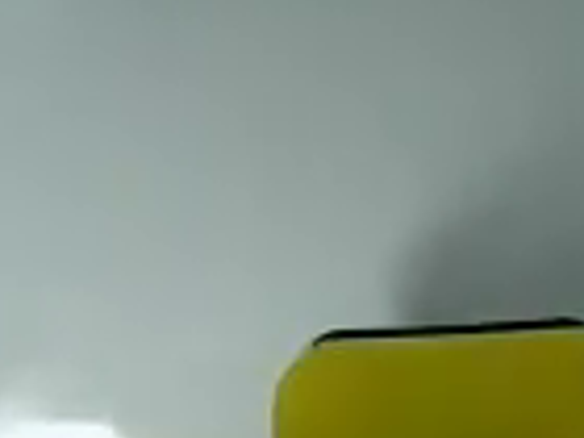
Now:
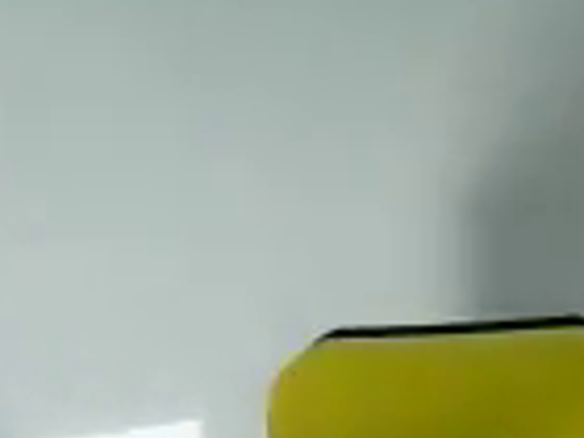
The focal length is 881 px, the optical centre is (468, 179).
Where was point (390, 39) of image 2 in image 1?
[57, 312]
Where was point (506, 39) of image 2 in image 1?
[174, 333]
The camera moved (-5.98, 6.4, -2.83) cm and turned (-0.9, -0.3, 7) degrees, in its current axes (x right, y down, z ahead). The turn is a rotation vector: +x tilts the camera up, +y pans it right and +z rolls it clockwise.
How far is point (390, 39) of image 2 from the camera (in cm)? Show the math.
Match in image 1: (57, 312)
Lens distortion: too large to triangulate
Estimated depth: about 18.9 cm
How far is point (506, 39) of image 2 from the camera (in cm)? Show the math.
Match in image 1: (174, 333)
Lens distortion: too large to triangulate
Estimated depth: about 19.0 cm
